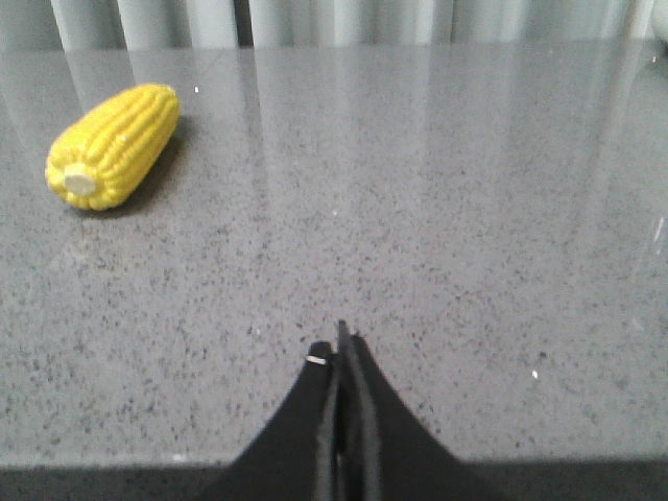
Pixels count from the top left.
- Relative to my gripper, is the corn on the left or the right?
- Left
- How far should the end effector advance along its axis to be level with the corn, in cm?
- 18.8 centimetres
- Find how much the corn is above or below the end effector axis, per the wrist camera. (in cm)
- Up: 1.2 centimetres
